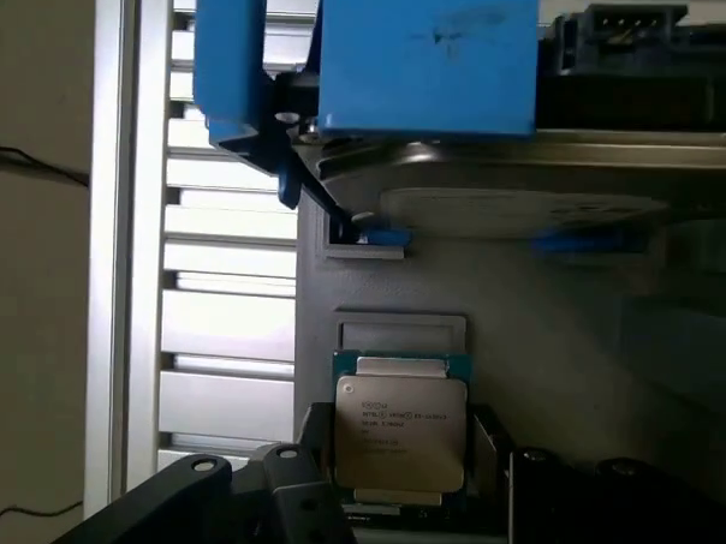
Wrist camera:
nearer of the spot at pixel (688, 178) and the cpu located at (399, 432) - The spot at pixel (688, 178).
distance camera to the spot at pixel (470, 314) - 0.208 m.
range to the spot at pixel (45, 387) - 1.081 m.
the spot at pixel (535, 339) depth value - 0.206 m.
the spot at pixel (150, 519) distance from lens - 0.080 m.
depth at the spot at pixel (581, 316) - 0.205 m.
